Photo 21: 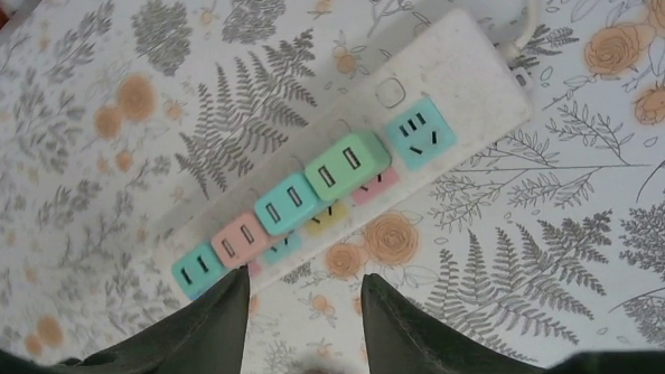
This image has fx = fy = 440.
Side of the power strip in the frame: right.
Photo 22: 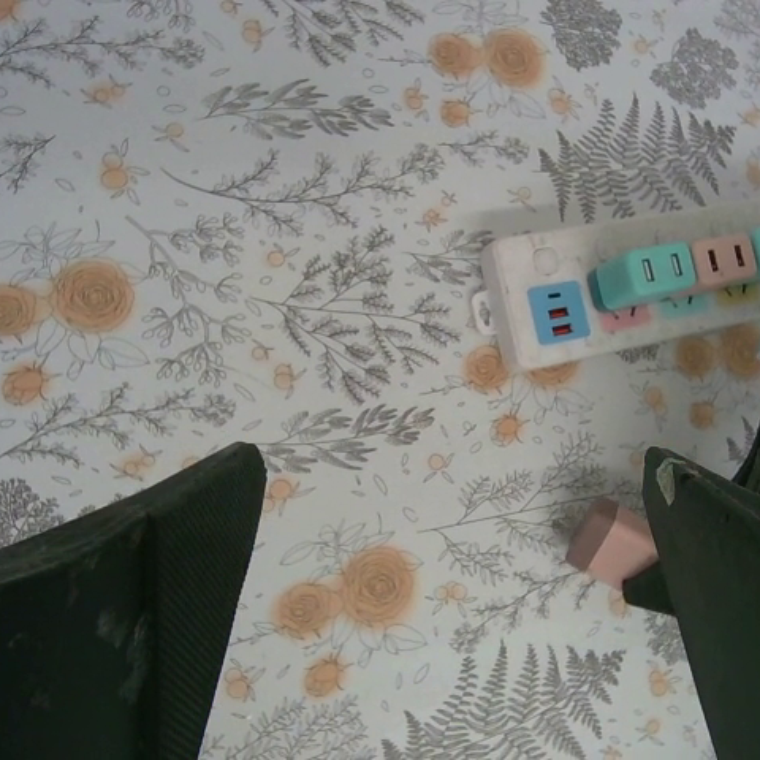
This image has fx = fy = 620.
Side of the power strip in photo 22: right.
